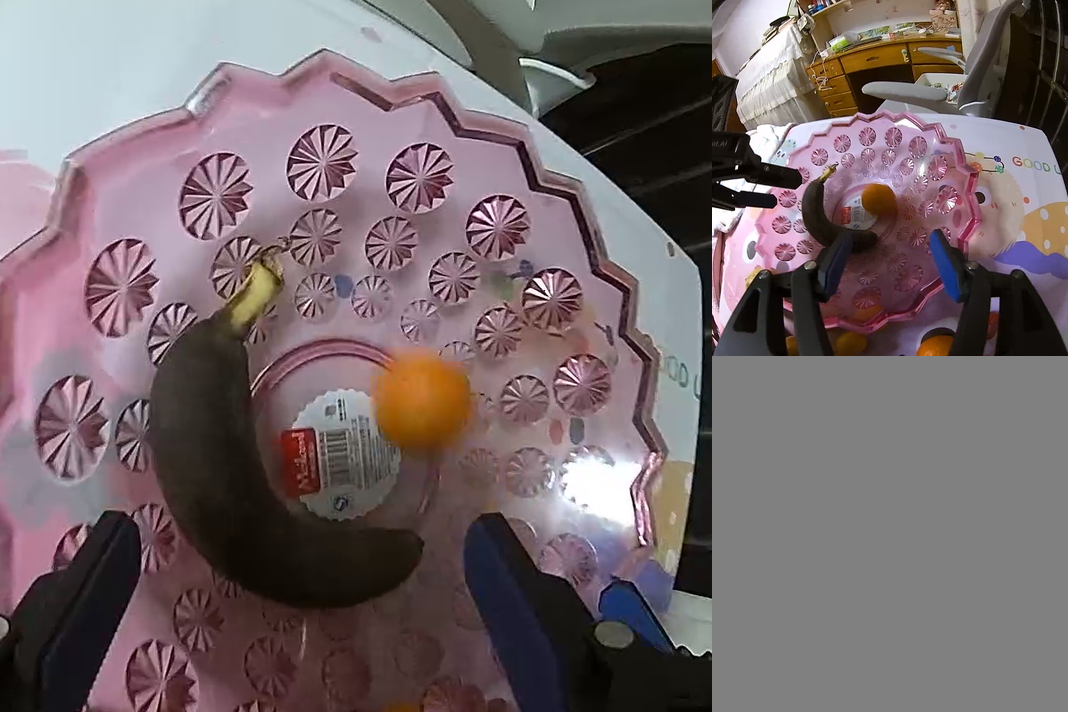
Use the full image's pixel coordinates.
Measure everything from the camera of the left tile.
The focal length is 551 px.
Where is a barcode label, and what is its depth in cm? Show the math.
Pixel: (344, 464)
Endpoints: (306, 405), (365, 512)
Size in pixels = √((365 - 306)² + (512 - 405)²) = 122 px
Actual size ≈ 5.2 cm
Depth = focal length · actual size / size in pixels = 551 · 5.2 / 122 = 23.5 cm
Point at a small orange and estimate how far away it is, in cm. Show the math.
Pixel: (424, 397)
Endpoints: (393, 444), (447, 360)
Size in pixels = √((447 - 393)² + (444 - 360)²) = 100 px
Actual size ≈ 4.2 cm
Depth = focal length · actual size / size in pixels = 551 · 4.2 / 100 = 23.1 cm
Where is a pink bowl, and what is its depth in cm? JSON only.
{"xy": [478, 152], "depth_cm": 19.6}
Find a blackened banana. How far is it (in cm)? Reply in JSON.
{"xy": [246, 473], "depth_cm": 17.1}
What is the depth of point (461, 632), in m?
0.215
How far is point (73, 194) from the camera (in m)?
0.126
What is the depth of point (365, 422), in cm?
22.8
